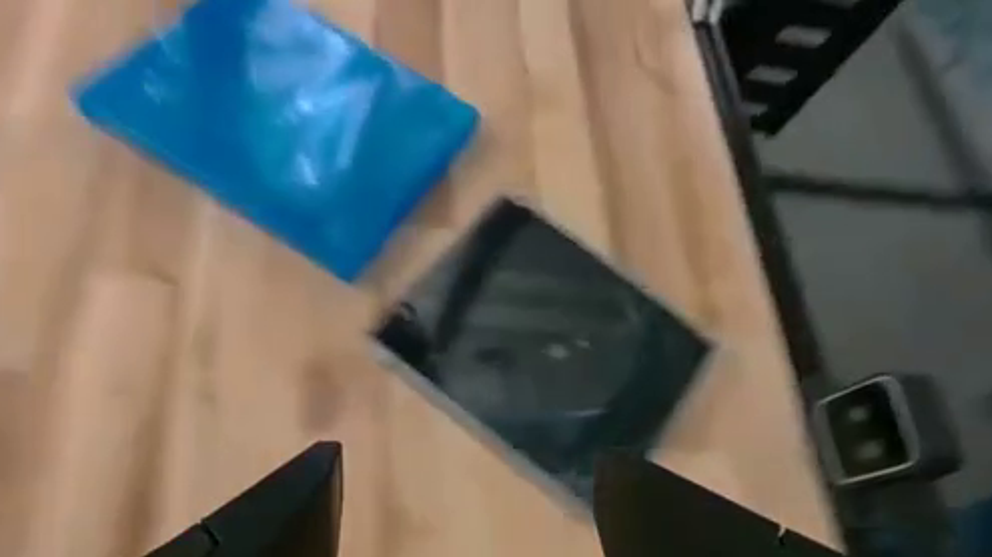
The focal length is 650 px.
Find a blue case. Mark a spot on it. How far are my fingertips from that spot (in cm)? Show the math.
Where the fingertips would meet: pixel (481, 479), depth ≈ 11.0 cm
Blue case: pixel (267, 107), depth ≈ 35.1 cm
Ahead = object depth - fingertip depth = 35.1 - 11.0 = 24.1 cm
Right of the fingertips ≈ -9.3 cm
Down from the fingertips ≈ -16.0 cm
Total distance = √(ahead² + right² + down²) = √(24.1² + (-9.3)² + (-16.0)²) = 30.4 cm
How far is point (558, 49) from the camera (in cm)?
43.4
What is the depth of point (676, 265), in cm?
37.4
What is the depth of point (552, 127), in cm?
40.2
